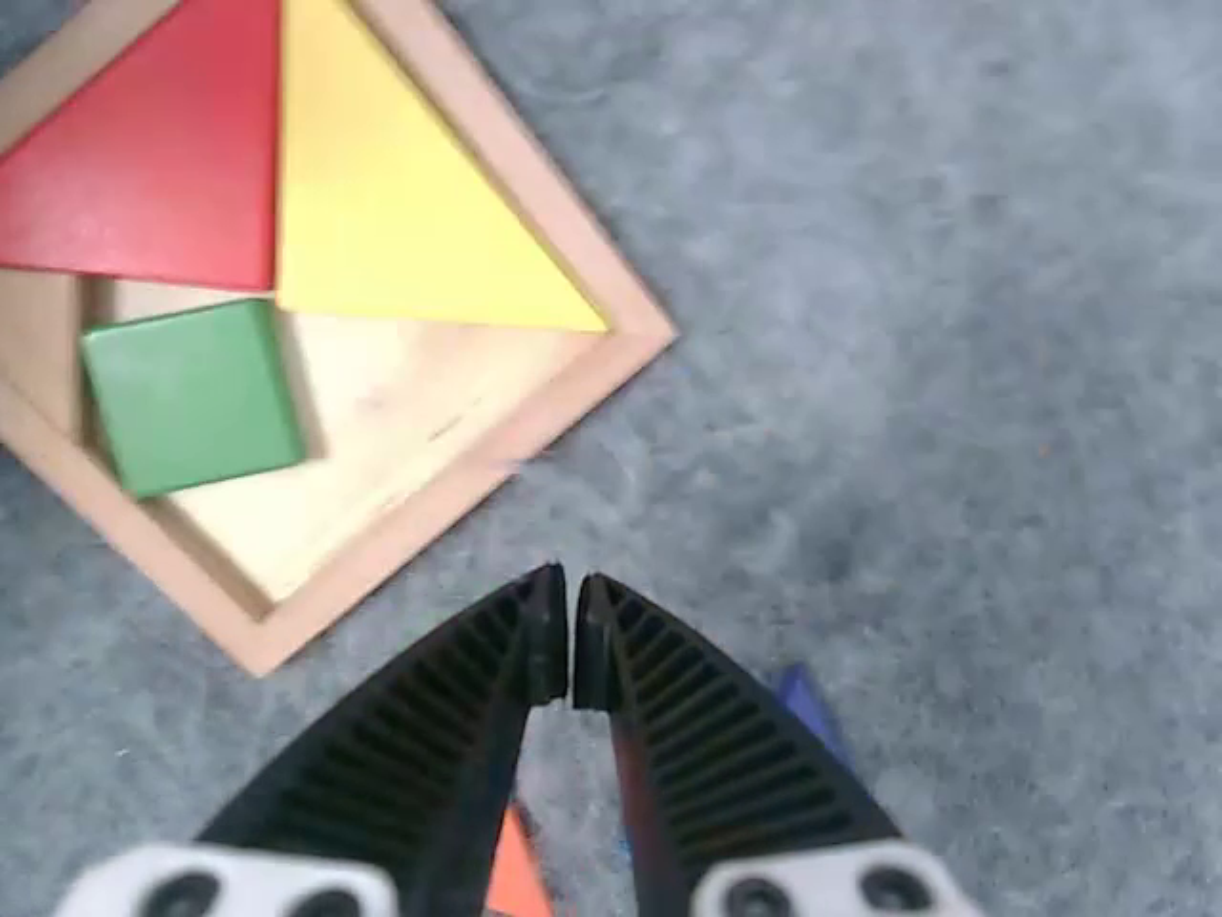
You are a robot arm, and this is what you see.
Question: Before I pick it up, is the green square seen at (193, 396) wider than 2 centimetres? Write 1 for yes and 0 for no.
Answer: 1

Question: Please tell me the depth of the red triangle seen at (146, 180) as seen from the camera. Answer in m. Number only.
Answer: 0.169

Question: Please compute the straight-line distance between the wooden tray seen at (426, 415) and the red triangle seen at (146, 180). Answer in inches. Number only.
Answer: 2.8

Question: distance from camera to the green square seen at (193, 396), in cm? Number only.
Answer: 17.9

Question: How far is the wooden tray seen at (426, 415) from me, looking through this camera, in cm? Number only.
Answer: 19.4

